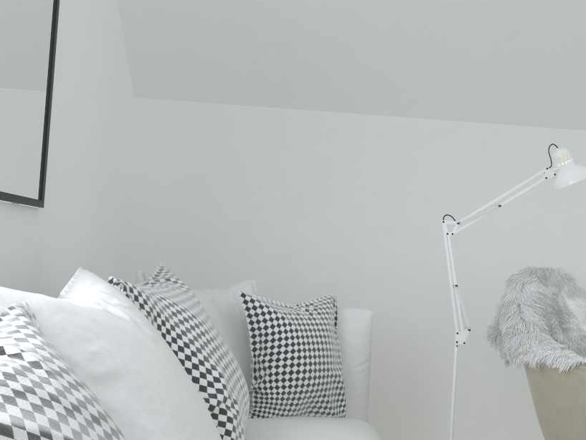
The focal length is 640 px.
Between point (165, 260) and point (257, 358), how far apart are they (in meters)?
1.11

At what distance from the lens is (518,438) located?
2.97m

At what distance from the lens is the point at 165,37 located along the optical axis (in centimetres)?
266

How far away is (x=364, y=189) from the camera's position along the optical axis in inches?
118

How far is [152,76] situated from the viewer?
112 inches

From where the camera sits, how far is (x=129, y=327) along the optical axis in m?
1.02

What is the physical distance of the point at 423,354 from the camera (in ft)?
9.72

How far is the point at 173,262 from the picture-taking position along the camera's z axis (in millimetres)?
2924

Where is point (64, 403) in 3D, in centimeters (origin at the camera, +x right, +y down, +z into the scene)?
(-22, 18, 61)

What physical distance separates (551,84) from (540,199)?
541 millimetres

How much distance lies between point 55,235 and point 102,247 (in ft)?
1.97

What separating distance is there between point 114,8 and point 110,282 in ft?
5.09

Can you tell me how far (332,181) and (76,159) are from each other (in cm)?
126

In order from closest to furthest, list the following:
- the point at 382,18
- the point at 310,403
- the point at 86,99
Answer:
1. the point at 310,403
2. the point at 86,99
3. the point at 382,18

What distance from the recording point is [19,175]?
160cm

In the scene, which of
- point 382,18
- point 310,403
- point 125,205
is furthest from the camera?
point 125,205

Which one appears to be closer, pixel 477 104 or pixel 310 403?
pixel 310 403

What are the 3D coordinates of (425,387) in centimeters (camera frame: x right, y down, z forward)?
(62, 78, 296)

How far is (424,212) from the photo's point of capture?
118 inches

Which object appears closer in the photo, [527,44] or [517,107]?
[527,44]

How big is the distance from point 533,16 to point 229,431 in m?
2.04

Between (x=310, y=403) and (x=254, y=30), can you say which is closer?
(x=310, y=403)

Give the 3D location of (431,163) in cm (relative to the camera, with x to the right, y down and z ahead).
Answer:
(65, -27, 301)
